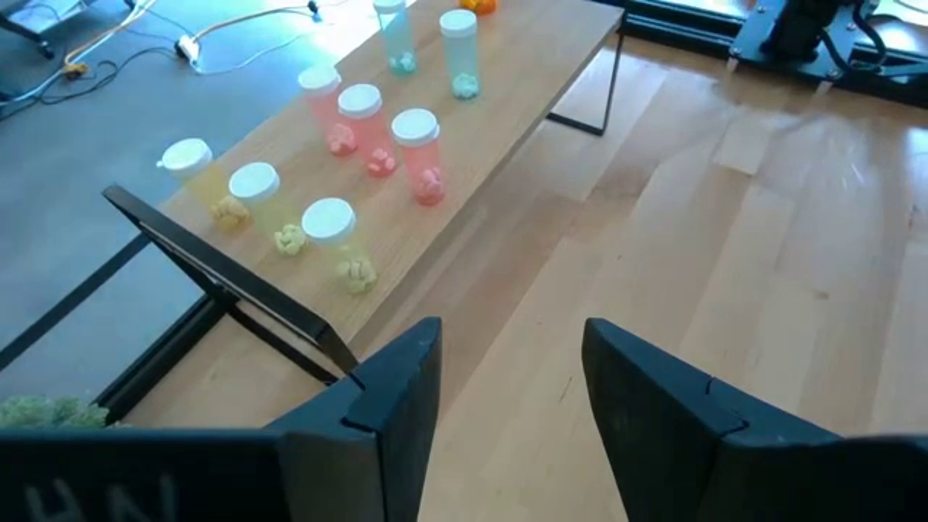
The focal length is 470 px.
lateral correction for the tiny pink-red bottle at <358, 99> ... 0.082 metres to the left
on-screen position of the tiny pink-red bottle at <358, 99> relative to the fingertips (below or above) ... above
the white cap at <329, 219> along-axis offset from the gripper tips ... 0.151 metres
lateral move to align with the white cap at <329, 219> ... 0.085 metres to the left
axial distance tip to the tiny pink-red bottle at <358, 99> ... 0.225 metres
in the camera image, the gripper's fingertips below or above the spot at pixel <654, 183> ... below
